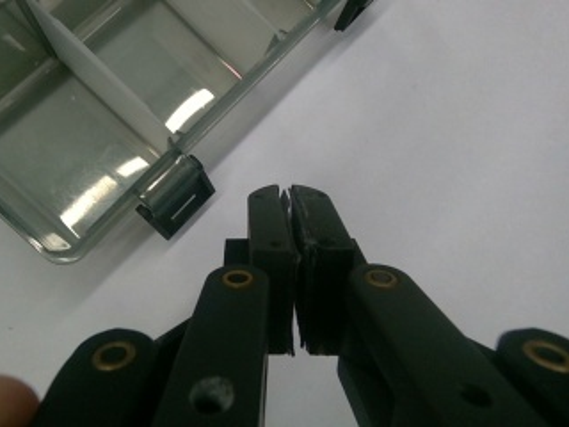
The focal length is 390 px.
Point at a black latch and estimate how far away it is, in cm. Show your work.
Position in the image: (175, 201)
Edges: (148, 223), (203, 167)
Size in pixels = sqrt((203 - 148)^2 + (223 - 167)^2) = 78 px
Real size ≈ 2.7 cm
Depth = focal length * real size / size in pixels = 390 * 2.7 / 78 = 13.5 cm
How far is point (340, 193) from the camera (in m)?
0.173
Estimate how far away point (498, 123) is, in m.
0.193
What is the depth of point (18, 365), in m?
0.142
